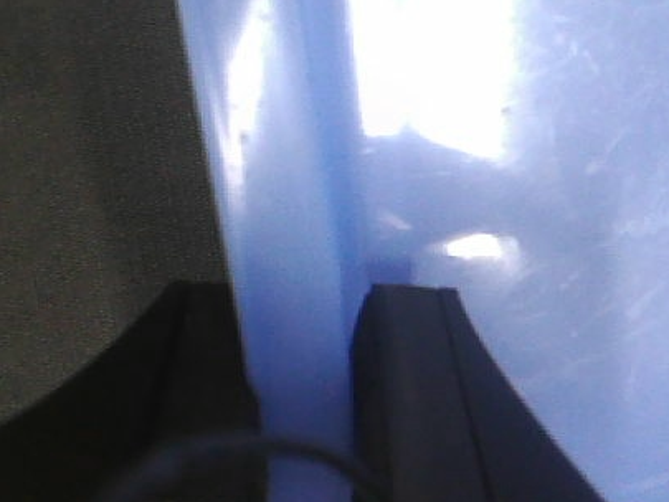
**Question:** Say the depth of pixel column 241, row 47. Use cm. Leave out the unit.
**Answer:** 10.2

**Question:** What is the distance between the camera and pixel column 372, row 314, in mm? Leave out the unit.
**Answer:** 106

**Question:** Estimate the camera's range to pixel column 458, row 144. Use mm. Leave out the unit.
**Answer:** 131

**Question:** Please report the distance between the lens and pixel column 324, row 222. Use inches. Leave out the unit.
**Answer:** 4.6

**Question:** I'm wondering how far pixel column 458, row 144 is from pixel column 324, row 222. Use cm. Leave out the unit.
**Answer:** 2.9

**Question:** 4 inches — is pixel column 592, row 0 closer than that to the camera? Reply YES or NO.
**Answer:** NO

